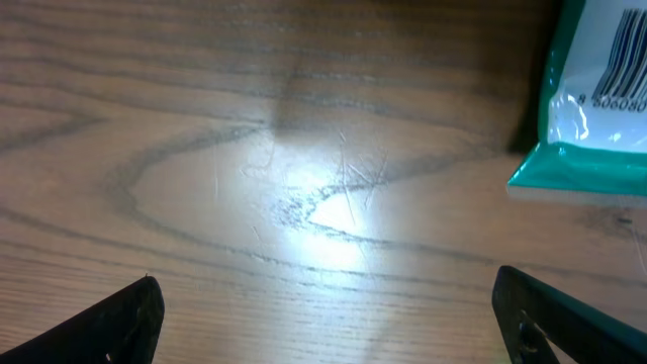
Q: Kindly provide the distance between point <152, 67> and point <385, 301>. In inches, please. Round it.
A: Approx. 6 inches
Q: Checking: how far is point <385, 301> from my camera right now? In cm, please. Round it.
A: Approx. 18 centimetres
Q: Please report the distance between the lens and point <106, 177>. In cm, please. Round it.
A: Approx. 17 centimetres
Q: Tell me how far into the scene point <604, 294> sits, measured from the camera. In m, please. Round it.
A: Approx. 0.16 metres
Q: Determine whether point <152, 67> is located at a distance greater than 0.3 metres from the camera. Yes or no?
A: No
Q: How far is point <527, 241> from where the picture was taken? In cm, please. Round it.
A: Approx. 16 centimetres
